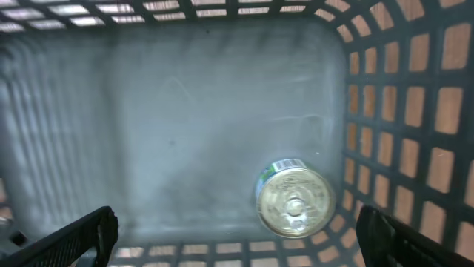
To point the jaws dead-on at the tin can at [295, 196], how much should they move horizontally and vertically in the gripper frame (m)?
right: 0.058 and down: 0.087
